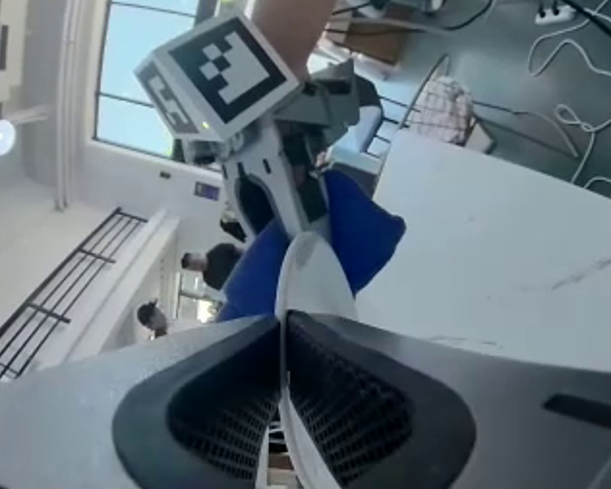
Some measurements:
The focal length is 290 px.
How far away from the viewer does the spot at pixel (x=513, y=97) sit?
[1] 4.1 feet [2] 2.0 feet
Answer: [1]
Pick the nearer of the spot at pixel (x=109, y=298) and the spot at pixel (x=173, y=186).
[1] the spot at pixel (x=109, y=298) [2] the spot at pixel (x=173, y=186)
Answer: [1]
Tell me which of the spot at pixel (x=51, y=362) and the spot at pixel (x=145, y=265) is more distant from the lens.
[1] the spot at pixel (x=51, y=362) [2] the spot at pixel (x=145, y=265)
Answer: [2]
